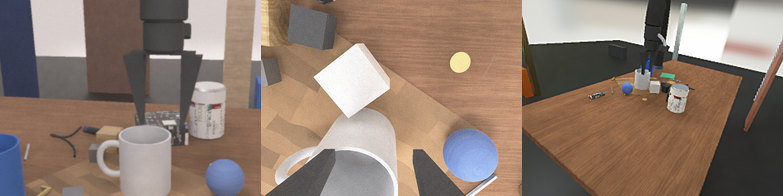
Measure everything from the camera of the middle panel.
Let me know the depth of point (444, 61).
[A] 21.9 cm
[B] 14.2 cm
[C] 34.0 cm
[A]
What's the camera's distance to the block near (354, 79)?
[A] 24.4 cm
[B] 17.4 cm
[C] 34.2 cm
[B]
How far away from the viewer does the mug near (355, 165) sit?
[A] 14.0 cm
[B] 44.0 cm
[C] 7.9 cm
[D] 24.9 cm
[D]
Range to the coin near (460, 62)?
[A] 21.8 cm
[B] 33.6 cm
[A]
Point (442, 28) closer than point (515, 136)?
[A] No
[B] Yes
[B]
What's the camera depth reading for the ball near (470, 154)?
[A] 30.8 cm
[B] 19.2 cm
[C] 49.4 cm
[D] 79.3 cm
[B]
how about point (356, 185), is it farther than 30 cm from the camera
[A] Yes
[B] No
[B]
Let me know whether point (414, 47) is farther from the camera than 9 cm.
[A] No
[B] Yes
[B]
